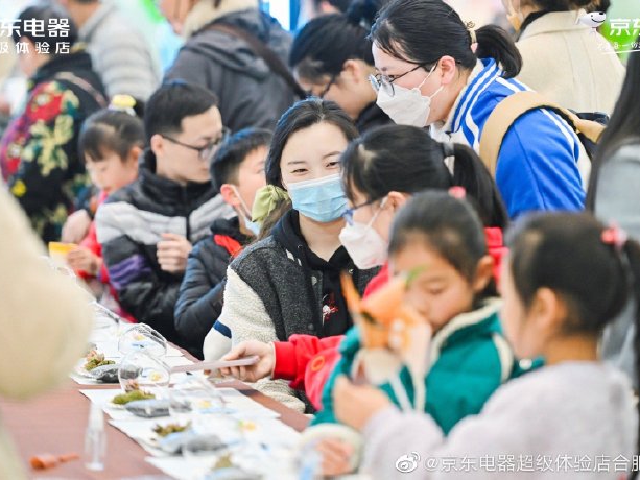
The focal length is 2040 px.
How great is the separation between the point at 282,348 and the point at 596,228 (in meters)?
1.68

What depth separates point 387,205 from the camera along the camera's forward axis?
3.88m

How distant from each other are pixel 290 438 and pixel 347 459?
685mm

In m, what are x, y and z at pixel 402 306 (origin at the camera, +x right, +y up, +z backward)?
(0.12, -0.10, -2.93)

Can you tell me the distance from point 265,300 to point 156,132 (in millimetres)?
2401

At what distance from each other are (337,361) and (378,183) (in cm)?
49

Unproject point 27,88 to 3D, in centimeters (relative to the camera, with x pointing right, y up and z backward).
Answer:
(-136, 71, -948)

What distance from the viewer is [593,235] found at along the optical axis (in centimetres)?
286

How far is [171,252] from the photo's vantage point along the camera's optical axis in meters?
6.89

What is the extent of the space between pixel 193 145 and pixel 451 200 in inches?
157

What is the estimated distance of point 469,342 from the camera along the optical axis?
3.20 metres

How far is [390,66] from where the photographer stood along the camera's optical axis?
5342mm

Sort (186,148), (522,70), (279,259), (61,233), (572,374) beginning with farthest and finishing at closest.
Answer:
(61,233), (186,148), (522,70), (279,259), (572,374)

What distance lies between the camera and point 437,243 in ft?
10.2

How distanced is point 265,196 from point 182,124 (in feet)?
5.25

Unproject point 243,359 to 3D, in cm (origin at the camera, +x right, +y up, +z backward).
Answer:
(-16, -26, -439)

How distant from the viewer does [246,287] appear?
4915 mm

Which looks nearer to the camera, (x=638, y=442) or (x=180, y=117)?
(x=638, y=442)

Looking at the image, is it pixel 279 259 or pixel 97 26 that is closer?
pixel 279 259

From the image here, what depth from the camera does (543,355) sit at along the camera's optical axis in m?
2.91

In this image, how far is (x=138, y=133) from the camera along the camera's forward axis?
809 cm

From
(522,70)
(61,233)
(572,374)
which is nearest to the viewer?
(572,374)

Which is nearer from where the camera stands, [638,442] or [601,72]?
[638,442]
